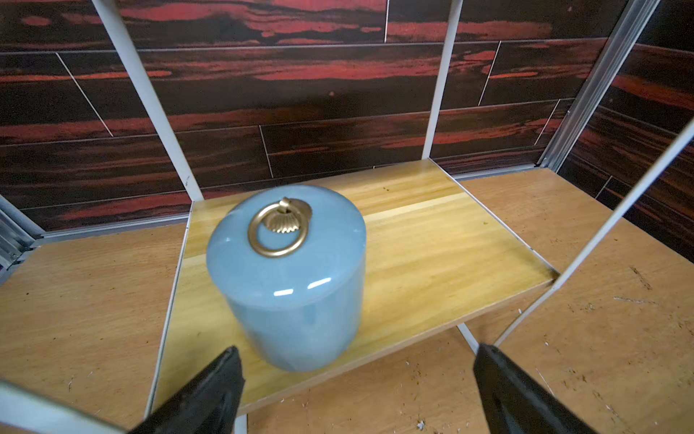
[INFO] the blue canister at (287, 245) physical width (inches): 2.5
